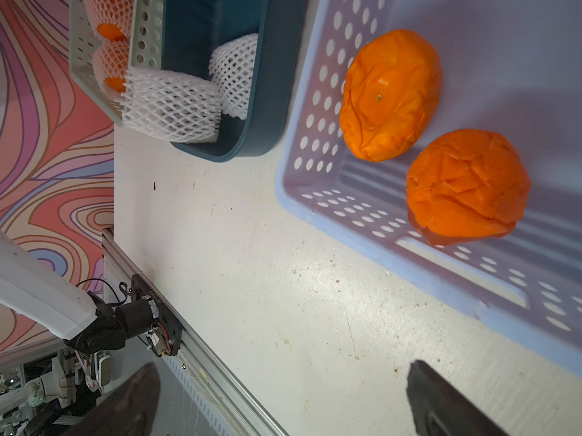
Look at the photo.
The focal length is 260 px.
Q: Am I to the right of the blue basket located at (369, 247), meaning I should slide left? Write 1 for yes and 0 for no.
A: 0
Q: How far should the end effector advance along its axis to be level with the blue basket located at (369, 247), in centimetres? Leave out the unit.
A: 7.4
